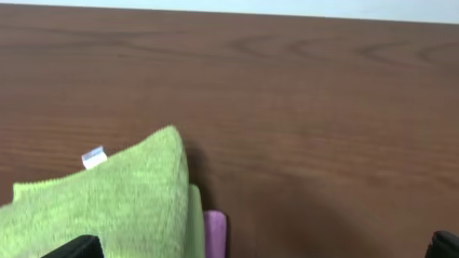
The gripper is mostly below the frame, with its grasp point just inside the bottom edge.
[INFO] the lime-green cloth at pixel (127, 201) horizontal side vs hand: left
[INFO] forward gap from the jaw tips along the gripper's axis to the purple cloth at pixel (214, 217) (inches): 6.8
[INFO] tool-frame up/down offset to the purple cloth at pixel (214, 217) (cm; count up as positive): -13.7
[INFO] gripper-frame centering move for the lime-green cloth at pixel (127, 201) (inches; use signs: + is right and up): -3.6, -3.4
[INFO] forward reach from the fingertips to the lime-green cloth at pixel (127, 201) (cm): 12.9
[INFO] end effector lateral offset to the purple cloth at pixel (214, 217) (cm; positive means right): -3.8
